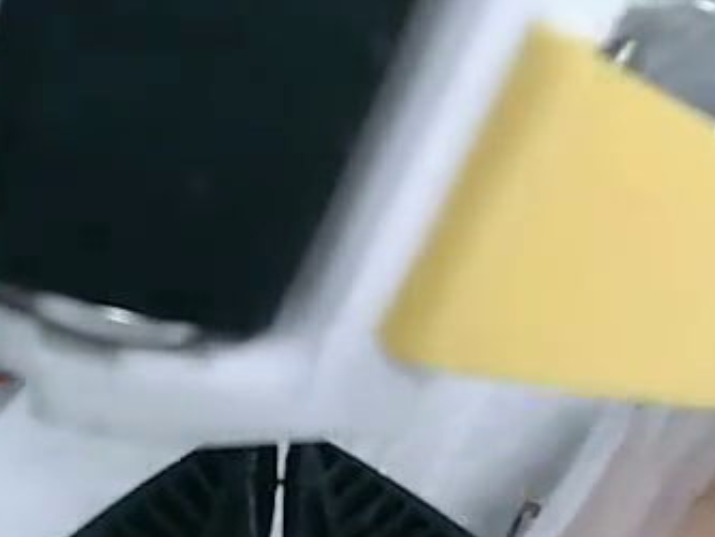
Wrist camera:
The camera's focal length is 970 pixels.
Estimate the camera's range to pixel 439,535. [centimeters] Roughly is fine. Depth: 11 centimeters.
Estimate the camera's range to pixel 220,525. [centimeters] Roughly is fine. Depth: 11 centimeters.
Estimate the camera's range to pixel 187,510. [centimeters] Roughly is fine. Depth: 11 centimeters.
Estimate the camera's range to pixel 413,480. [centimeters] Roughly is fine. Depth: 28 centimeters.
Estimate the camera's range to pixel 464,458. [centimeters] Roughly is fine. Depth: 29 centimeters.
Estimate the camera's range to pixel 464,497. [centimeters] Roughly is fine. Depth: 28 centimeters.
